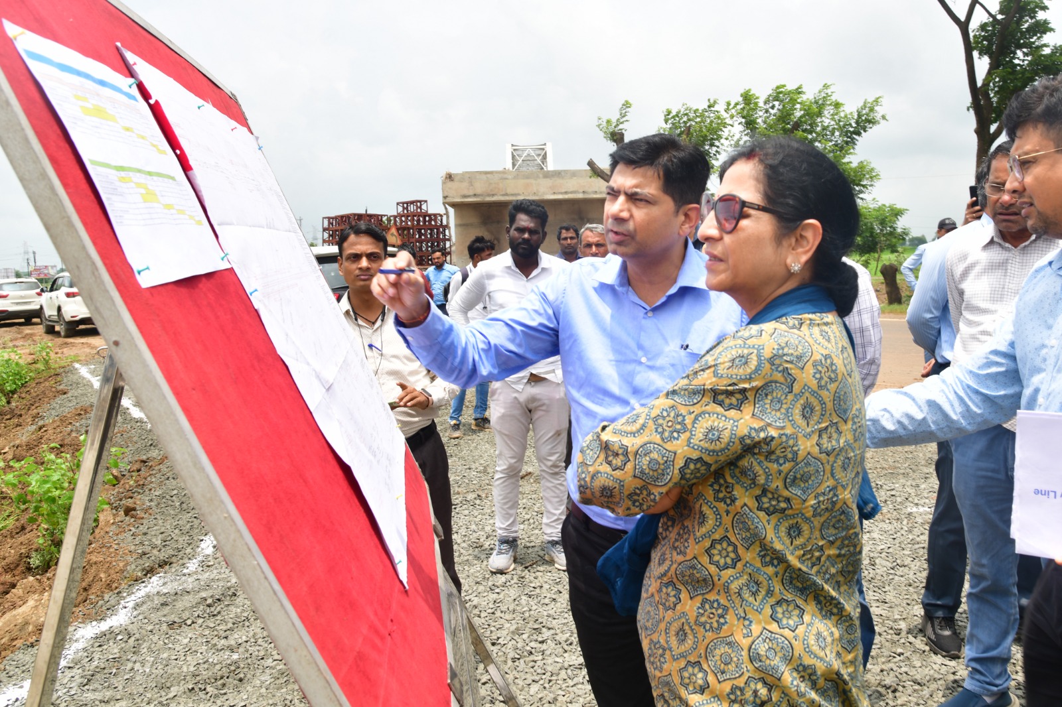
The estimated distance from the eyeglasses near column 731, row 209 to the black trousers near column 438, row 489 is 1.64 m.
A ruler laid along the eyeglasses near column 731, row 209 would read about 0.14 m.
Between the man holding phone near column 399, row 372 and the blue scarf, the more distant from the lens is the man holding phone.
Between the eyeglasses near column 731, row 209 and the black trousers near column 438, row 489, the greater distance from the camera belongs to the black trousers.
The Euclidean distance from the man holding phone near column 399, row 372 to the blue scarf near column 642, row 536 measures 1.42 m.
